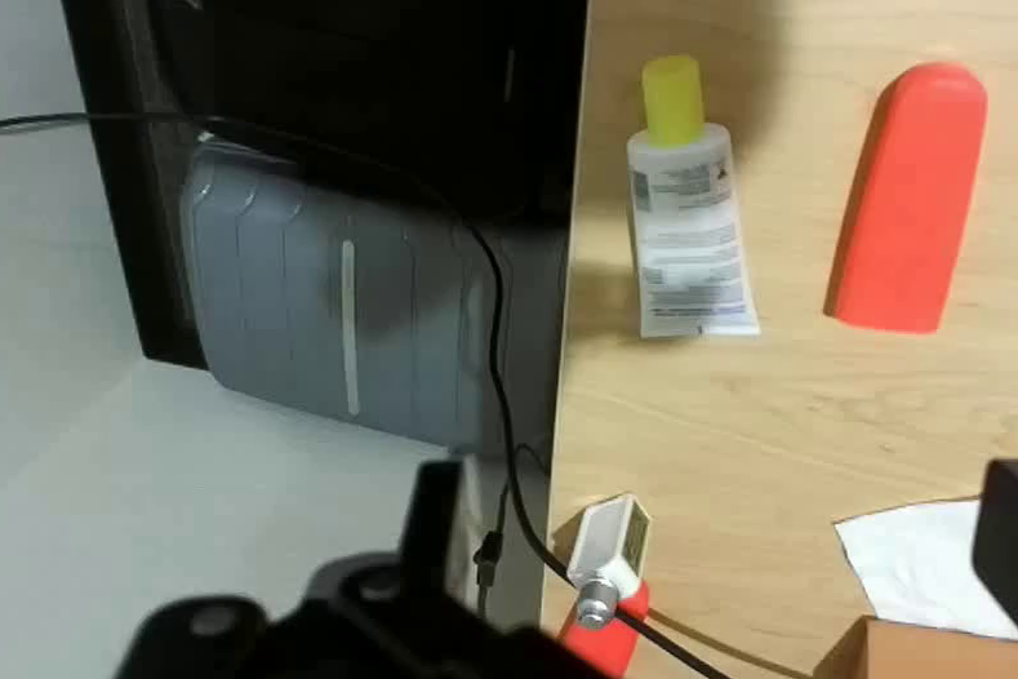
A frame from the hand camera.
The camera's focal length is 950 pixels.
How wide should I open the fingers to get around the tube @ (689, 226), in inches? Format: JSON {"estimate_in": 1.7}
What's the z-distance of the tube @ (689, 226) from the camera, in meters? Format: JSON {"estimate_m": 0.385}
